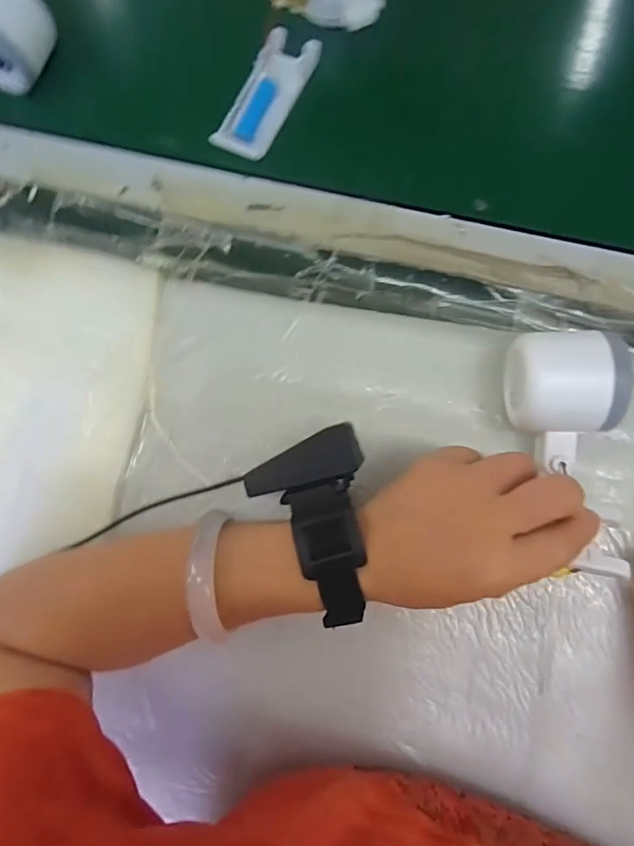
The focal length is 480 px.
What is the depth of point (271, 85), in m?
0.358
